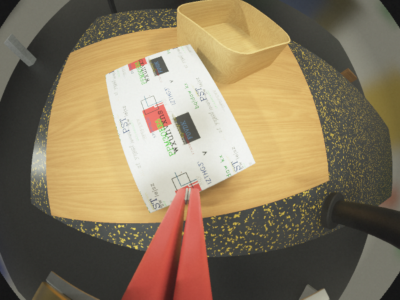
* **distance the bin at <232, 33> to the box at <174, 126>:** 11.1 inches
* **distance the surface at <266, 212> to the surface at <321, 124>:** 9.6 inches
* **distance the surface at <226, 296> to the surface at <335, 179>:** 63.3 inches
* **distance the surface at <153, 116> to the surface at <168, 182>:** 3.1 inches
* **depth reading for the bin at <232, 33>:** 10.1 inches
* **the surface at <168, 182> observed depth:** 6.1 inches
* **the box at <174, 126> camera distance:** 6.5 inches
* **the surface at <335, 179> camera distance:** 9.5 inches
